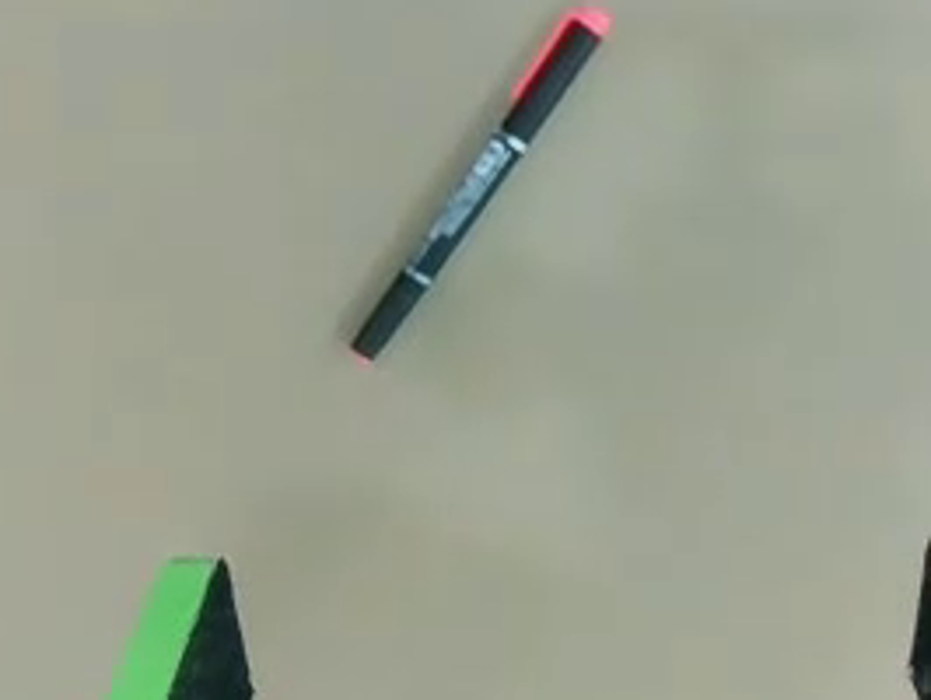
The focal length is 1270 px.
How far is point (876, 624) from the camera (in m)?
0.455
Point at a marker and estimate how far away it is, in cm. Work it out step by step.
Position in the image: (579, 33)
Opposite edges: (361, 358), (594, 9)
Size in the image = √((594 − 361)² + (358 − 9)²) = 420 px
Real size ≈ 13.3 cm
Distance = focal length × real size ÷ size in the image = 1270 × 13.3 ÷ 420 = 40.2 cm
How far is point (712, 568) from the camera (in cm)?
44.2
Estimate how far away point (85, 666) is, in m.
0.422
